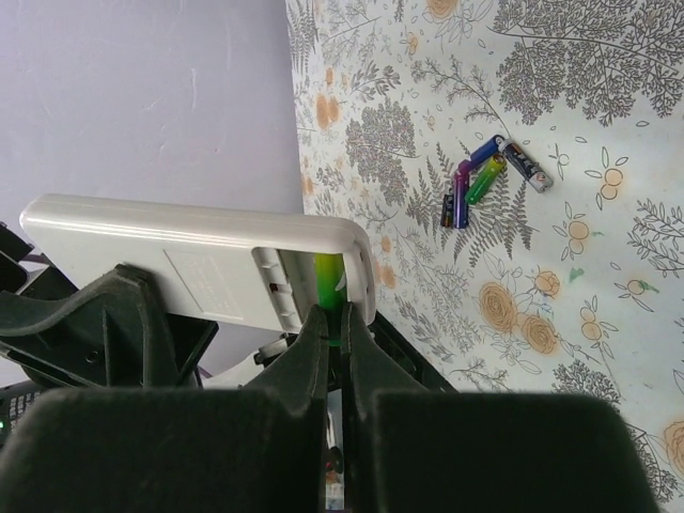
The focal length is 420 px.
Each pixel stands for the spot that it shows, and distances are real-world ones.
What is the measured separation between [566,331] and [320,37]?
44.1cm

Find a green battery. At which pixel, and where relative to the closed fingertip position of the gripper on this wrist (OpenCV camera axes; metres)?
(326,279), offset (-0.004, -0.014, -0.020)

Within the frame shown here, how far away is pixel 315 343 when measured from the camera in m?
0.106

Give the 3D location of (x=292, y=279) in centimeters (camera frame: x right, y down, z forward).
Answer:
(-1.7, 0.6, 14.2)

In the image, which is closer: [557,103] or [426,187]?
[557,103]

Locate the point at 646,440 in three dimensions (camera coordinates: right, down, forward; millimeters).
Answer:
(169, 100, 231)

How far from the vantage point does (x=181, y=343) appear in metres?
0.213

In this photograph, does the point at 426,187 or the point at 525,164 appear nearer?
the point at 525,164

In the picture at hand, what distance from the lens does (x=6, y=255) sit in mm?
240

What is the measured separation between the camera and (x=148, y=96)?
1.986ft

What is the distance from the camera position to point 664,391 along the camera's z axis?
0.705ft

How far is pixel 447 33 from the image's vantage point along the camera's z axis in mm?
305

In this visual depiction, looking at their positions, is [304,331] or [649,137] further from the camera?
[649,137]

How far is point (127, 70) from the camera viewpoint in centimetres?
58.3

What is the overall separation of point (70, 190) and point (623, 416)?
0.703 m

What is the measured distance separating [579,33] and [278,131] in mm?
546

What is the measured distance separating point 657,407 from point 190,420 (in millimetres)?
267

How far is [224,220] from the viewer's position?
132 mm
